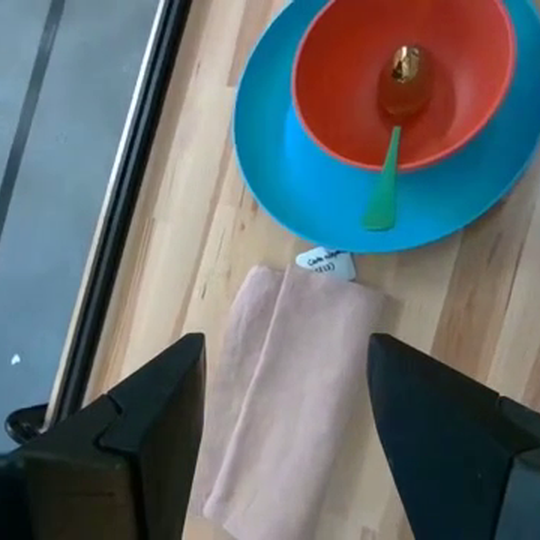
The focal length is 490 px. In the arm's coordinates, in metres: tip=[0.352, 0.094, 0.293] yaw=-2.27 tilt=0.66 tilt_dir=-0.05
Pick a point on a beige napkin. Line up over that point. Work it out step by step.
Beige napkin: pixel (285, 377)
Spot straight below the gripper: (432, 355)
Error right in the image ≈ -0.120 m
Error up in the image ≈ -0.019 m
Image right, in the arm's axes = (cos(yaw), sin(yaw)) = (cos(-2.27), sin(-2.27)) = (-0.644, -0.765)
Image up, in the arm's axes = (-sin(yaw), cos(yaw)) = (0.765, -0.644)
Move = error right × image right + error up × image up = -0.120 × (-0.644, -0.765) + (-0.019) × (0.765, -0.644) = (0.063, 0.104) m
New position = tip + move = (0.352, 0.094) + (0.063, 0.104) = (0.415, 0.198) m
Distance to move = √(0.063² + 0.104²) = 0.122 m
Lined up to begin with (within 0.02 m)? 0.122 ≥ 0.02, so no
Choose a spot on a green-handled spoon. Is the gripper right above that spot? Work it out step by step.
Green-handled spoon: pixel (389, 173)
Spot straight below the gripper: (432, 355)
Error right in the image ≈ -0.012 m
Error up in the image ≈ 0.121 m
Image right, in the arm's axes = (cos(yaw), sin(yaw)) = (cos(-2.27), sin(-2.27)) = (-0.644, -0.765)
Image up, in the arm's axes = (-sin(yaw), cos(yaw)) = (0.765, -0.644)
Move = error right × image right + error up × image up = -0.012 × (-0.644, -0.765) + 0.121 × (0.765, -0.644) = (0.100, -0.069) m
New position = tip + move = (0.352, 0.094) + (0.100, -0.069) = (0.452, 0.025) m
Distance to move = √(0.100² + (-0.069)²) = 0.121 m
Lined up (within 0.02 m)? 0.121 ≥ 0.02, so no
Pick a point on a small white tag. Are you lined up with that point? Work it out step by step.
Small white tag: pixel (324, 264)
Spot straight below the gripper: (432, 355)
Error right in the image ≈ -0.082 m
Error up in the image ≈ 0.077 m
Image right, in the arm's axes = (cos(yaw), sin(yaw)) = (cos(-2.27), sin(-2.27)) = (-0.644, -0.765)
Image up, in the arm's axes = (-sin(yaw), cos(yaw)) = (0.765, -0.644)
Move = error right × image right + error up × image up = -0.082 × (-0.644, -0.765) + 0.077 × (0.765, -0.644) = (0.112, 0.013) m
New position = tip + move = (0.352, 0.094) + (0.112, 0.013) = (0.464, 0.107) m
Distance to move = √(0.112² + 0.013²) = 0.113 m
Lined up (within 0.02 m)? 0.113 ≥ 0.02, so no
